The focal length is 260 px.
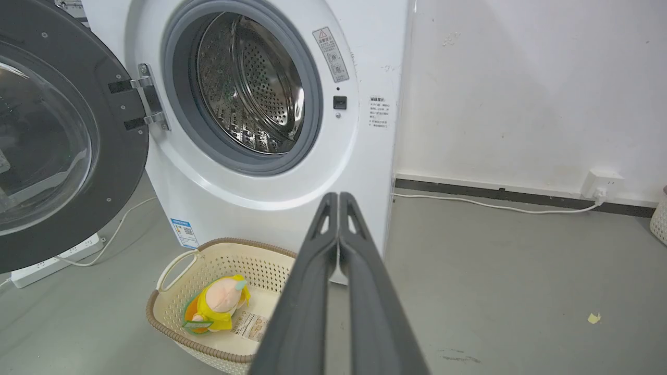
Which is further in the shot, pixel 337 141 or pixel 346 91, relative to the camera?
pixel 337 141

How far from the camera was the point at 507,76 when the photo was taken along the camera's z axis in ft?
2.511

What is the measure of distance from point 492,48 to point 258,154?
0.737 meters

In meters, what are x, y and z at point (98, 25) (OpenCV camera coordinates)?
(-0.455, -0.307, 0.475)

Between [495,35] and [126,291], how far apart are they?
1.268 m

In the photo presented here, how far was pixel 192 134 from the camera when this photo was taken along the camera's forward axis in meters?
0.558

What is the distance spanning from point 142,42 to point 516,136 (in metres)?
1.049

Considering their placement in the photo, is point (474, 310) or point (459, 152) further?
point (459, 152)

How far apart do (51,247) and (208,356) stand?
1.216 ft

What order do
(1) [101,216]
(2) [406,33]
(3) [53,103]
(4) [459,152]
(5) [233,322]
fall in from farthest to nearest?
1. (4) [459,152]
2. (5) [233,322]
3. (1) [101,216]
4. (3) [53,103]
5. (2) [406,33]

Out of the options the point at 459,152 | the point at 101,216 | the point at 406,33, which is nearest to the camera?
the point at 406,33

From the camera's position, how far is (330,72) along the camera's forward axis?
410 mm

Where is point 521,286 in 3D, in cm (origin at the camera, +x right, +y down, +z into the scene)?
(49.6, 27.0, 65.3)

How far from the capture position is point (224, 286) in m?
0.523

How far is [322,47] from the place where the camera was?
0.393 m

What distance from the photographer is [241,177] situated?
585 millimetres

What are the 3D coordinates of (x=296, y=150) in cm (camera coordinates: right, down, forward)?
(-7.0, -6.5, 50.1)

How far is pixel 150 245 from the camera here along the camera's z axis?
0.844 m

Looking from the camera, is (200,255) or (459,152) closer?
(200,255)

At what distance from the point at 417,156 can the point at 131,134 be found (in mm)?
871

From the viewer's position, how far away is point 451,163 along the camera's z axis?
95.6 centimetres

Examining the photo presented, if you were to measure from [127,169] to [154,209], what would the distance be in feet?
1.923

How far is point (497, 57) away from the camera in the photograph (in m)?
0.747
